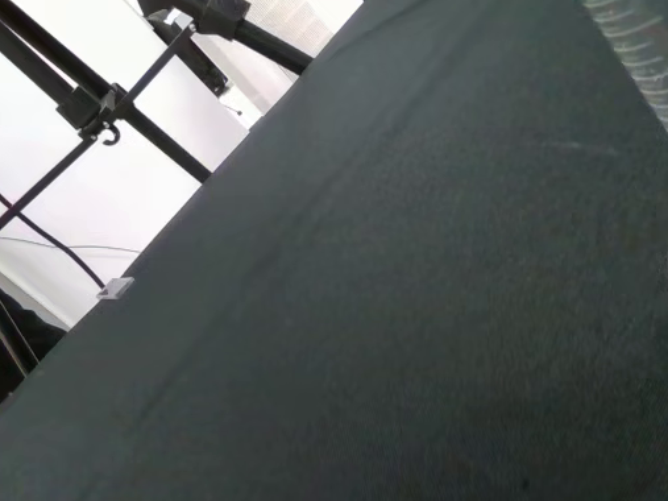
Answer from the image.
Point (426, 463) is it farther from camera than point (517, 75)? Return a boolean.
False

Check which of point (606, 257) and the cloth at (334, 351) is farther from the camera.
The cloth at (334, 351)

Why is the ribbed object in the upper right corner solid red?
The ribbed object in the upper right corner is not red; it appears translucent and greyish.

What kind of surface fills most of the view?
Most of the view is filled by a dark, flat surface that appears to be covered in fabric.

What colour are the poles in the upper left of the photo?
The poles are black.

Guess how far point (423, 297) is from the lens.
259 mm

